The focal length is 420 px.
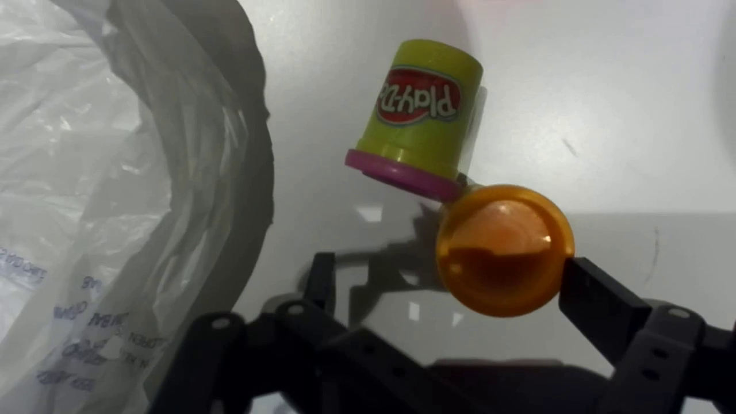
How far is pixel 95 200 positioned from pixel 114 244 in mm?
19

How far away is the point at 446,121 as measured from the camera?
16.1cm

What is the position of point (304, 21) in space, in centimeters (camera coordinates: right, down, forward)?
(-3.1, -8.9, 19.9)

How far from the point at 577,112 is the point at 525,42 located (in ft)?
0.135

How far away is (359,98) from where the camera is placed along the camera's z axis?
0.675ft

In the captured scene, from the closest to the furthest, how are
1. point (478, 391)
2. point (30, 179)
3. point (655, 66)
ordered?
point (478, 391), point (655, 66), point (30, 179)

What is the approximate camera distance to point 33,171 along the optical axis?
0.214 m

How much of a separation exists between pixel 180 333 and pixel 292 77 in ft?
0.489

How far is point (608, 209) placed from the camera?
0.209 m

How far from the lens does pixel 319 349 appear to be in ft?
0.306

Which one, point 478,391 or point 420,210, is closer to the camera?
point 478,391

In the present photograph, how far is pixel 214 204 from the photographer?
0.180 m

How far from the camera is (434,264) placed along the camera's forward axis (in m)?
0.221

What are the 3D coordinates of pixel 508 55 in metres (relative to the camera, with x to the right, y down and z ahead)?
(0.065, -0.072, 0.197)

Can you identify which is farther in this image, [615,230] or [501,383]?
[615,230]

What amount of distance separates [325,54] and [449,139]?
8.0cm

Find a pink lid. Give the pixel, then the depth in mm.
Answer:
(402, 176), 159 mm

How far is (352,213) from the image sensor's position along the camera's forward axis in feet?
0.716
